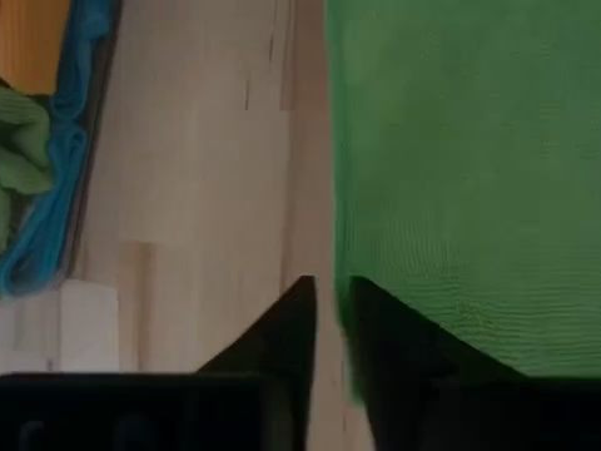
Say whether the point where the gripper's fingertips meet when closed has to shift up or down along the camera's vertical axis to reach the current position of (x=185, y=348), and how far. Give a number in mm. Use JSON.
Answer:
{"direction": "down", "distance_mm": 41}

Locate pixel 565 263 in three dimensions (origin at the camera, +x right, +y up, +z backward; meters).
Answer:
(0.086, -0.013, -0.130)

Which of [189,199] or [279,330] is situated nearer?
[279,330]

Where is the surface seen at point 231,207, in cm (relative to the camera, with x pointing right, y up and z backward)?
(-3.2, 0.8, -18.6)

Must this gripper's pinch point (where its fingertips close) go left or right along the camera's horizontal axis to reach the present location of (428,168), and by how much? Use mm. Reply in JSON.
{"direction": "right", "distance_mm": 34}

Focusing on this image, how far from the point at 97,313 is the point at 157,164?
90 millimetres

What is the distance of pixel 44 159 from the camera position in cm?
19.6

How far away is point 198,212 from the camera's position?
192 mm

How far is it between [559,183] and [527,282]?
34 millimetres

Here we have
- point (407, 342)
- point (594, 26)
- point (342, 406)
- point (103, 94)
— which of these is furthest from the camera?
point (103, 94)

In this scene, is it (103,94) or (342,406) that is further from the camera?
(103,94)

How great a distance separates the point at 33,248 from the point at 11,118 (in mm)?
66

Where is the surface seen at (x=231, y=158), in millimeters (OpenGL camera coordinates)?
(-32, 30, -184)

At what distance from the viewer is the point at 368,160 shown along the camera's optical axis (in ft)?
0.473

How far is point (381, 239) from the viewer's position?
0.464ft

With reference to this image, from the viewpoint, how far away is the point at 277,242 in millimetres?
180

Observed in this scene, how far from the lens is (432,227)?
0.139 meters

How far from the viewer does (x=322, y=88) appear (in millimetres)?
168

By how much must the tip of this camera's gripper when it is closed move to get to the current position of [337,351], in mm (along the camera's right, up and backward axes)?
(5, -34, -66)

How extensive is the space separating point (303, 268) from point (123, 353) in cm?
11.4

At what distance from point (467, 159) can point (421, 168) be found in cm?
1.6

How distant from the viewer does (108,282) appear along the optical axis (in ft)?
0.701

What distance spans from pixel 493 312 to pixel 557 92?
0.076 m

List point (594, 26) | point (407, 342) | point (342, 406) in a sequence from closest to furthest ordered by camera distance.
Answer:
point (407, 342) → point (594, 26) → point (342, 406)

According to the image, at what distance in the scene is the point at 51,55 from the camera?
0.177 metres

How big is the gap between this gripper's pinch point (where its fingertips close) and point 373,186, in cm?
5.1

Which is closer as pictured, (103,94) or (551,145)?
(551,145)
